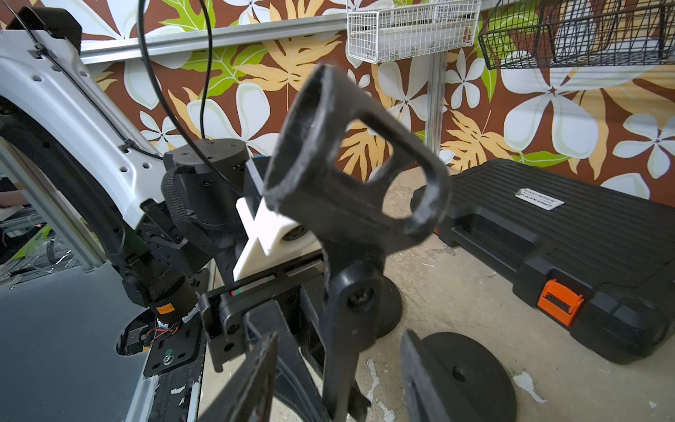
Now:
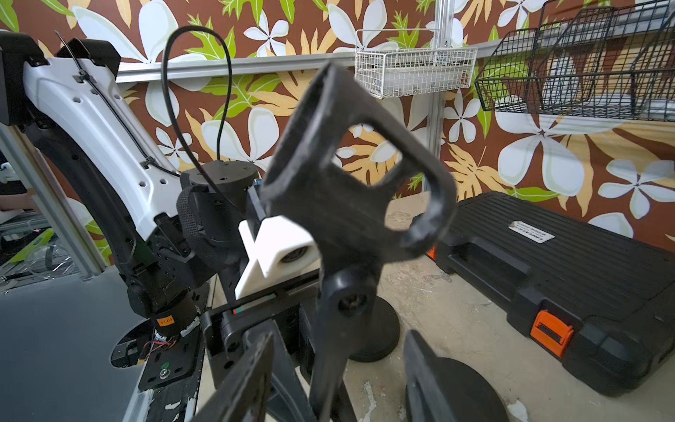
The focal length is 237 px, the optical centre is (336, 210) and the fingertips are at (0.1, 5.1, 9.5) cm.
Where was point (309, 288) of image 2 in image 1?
[310, 269]
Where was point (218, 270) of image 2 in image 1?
[213, 255]
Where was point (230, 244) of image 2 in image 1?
[224, 227]
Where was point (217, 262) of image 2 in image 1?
[211, 247]
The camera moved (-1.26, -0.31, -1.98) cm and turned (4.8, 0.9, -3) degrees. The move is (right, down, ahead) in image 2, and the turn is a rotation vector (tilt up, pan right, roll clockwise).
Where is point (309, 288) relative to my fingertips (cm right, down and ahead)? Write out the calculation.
In image 1: (310, 269)
Lens distortion: small
Corrected for the turn = (310, 269) rotated by (-4.8, -0.9, 3) degrees = (302, 289)
Shift in x = 302 - 309 = -7 px, too small to triangulate
Estimated depth ≈ 18.8 cm
Right of the camera ≈ -2.1 cm
Down from the camera ≈ 5.7 cm
Offset = (right, down, depth) - fingertips = (-2.1, 5.7, 18.8) - (0.1, 5.1, 9.5) = (-2.2, 0.6, 9.3) cm
Between the fingers? no
